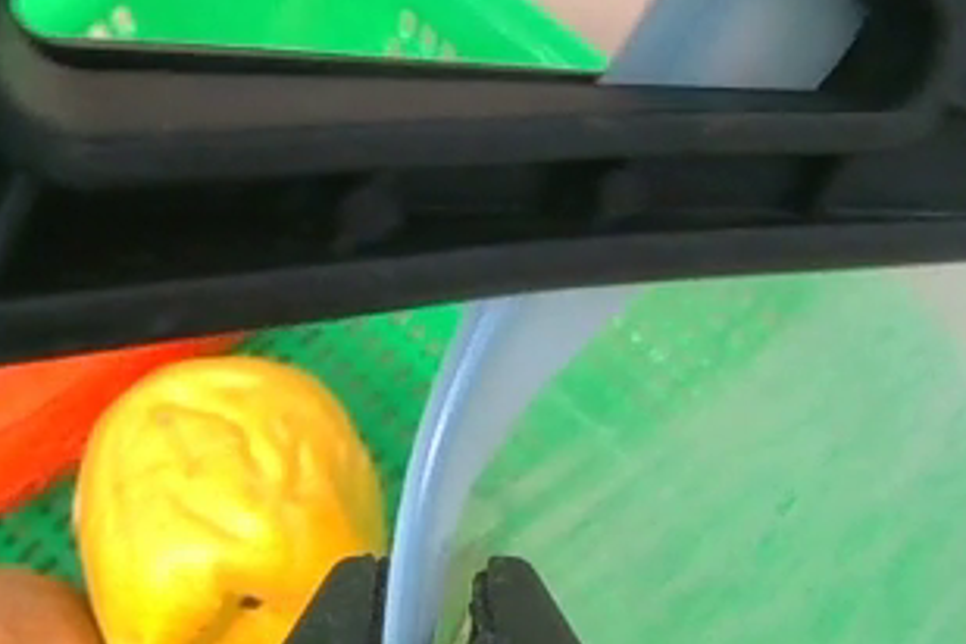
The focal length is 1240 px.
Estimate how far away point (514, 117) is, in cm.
6.2
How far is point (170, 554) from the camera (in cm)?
25.7
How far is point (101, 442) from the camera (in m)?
0.282
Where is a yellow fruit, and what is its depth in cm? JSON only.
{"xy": [226, 486], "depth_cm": 26.3}
